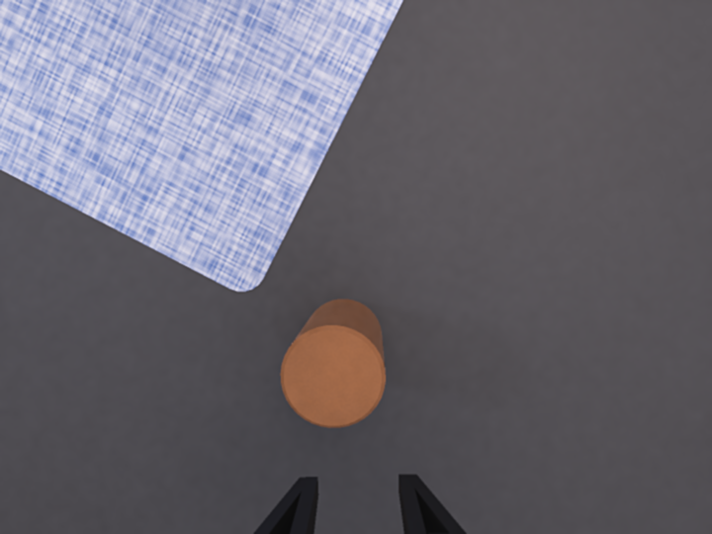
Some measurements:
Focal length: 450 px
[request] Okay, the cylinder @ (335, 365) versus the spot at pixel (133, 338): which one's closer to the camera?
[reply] The cylinder @ (335, 365)
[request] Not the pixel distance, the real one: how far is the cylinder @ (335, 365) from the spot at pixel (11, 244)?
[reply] Around 0.183 m
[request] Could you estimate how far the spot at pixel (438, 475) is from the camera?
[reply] Around 0.225 m
